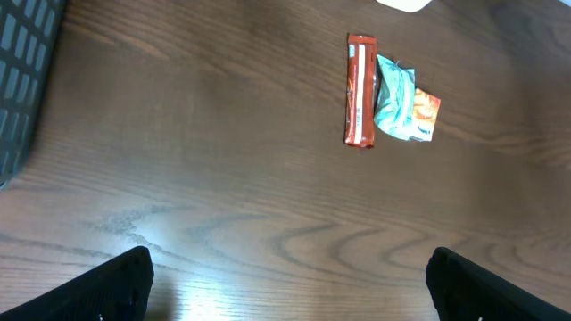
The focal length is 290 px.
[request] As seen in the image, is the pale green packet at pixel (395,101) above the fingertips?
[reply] yes
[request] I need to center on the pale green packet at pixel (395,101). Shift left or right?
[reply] right
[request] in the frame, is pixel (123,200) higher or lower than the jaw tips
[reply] higher
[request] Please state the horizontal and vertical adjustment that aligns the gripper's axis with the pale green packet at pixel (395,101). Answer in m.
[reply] right by 0.167 / down by 0.041
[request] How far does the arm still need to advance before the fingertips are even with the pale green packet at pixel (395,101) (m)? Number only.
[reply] 0.373
